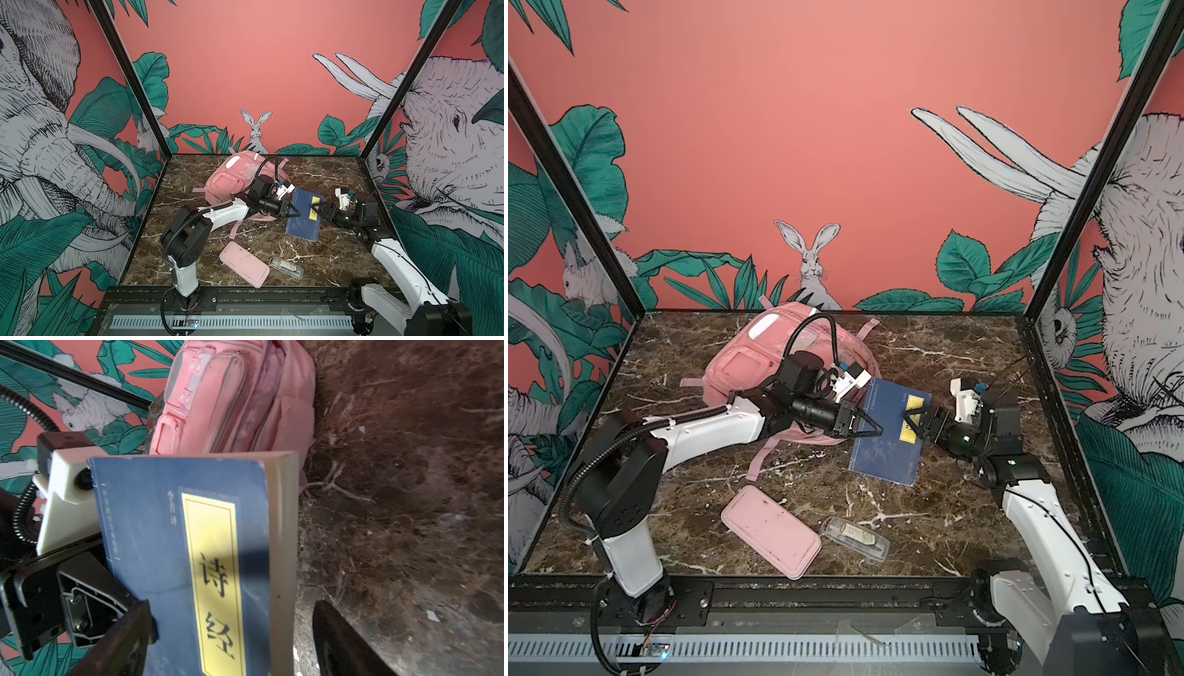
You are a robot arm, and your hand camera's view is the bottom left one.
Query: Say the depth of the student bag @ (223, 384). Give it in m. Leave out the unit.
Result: 0.244
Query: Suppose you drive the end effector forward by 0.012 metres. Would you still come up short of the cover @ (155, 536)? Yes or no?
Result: yes
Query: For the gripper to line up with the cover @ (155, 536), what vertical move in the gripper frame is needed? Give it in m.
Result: 0.017 up
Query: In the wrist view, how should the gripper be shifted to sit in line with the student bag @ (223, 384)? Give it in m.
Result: 0.002 to the left, 0.072 up
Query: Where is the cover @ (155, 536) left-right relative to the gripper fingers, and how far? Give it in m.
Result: 0.036 to the left
